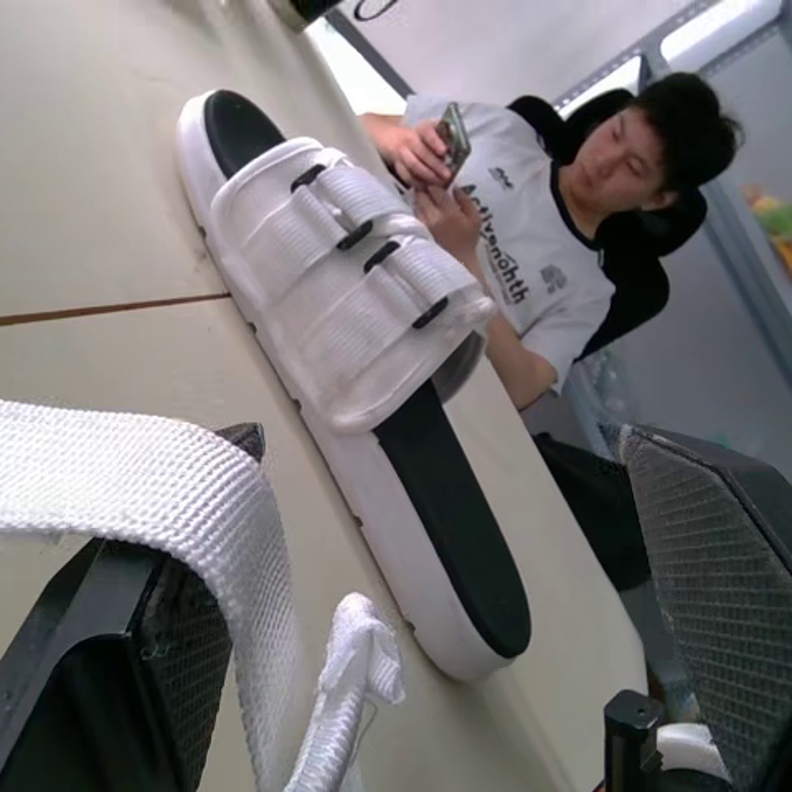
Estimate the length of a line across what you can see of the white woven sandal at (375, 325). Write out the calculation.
True size ~ 25.0 cm
Endpoints: (259, 110), (529, 609)
Size in the image = sqrt((529 - 259)**2 + (609 - 110)**2) = 567 px
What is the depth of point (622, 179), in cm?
105.0
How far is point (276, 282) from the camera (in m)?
0.242
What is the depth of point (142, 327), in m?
0.196
